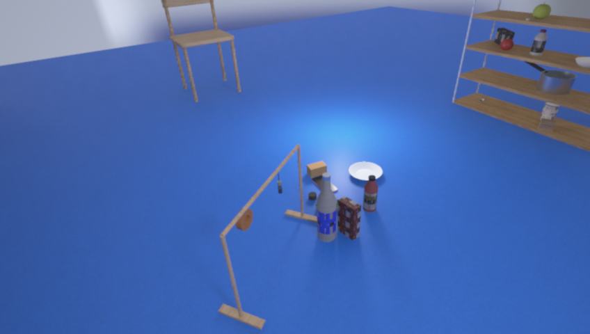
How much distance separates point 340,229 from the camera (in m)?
1.36

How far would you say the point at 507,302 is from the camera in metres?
1.06

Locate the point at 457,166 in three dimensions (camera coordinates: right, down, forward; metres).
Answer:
(0.851, -0.002, 1.728)

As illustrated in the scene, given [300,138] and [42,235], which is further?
[300,138]

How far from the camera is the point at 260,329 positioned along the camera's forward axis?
3.375 ft

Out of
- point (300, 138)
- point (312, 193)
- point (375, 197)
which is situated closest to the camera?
point (375, 197)

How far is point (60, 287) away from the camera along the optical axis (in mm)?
1213

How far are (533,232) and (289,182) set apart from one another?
1063 mm

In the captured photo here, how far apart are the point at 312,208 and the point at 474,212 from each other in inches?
27.63

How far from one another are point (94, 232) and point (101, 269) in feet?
0.83

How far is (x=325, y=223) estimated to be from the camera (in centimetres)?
127.7

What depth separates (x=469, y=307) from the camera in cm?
105.5

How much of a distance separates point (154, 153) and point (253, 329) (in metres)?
1.37

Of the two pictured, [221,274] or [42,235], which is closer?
[221,274]

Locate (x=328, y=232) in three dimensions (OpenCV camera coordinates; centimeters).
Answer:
(13.3, 25.9, 130.2)

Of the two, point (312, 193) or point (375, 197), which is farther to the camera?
point (312, 193)

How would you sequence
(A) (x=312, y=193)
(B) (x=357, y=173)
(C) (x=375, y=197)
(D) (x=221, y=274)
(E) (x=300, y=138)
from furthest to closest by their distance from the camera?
(E) (x=300, y=138)
(B) (x=357, y=173)
(A) (x=312, y=193)
(C) (x=375, y=197)
(D) (x=221, y=274)

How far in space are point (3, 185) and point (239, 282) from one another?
1.57 meters

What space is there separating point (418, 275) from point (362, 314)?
26.3 centimetres

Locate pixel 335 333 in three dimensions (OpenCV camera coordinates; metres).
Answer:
(0.124, 0.509, 1.008)

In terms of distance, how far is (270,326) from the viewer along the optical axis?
3.406ft

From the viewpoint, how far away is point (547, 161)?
5.644 ft

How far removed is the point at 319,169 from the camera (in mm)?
1705
